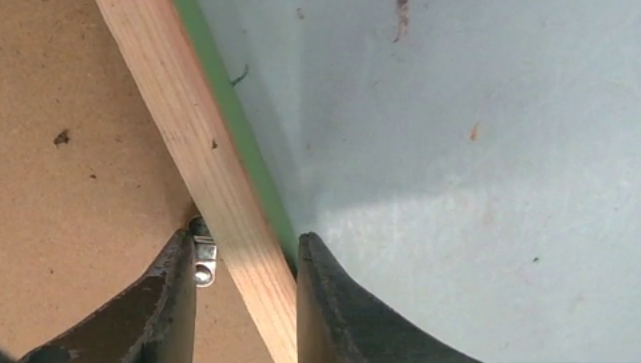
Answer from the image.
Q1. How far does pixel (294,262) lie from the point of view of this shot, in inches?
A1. roughly 6 inches

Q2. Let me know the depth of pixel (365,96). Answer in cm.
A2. roughly 14 centimeters

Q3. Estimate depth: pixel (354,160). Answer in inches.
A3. roughly 6 inches

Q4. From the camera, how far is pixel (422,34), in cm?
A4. roughly 14 centimeters

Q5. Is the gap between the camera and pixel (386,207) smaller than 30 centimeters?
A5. yes

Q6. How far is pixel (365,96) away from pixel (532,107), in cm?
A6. roughly 4 centimeters

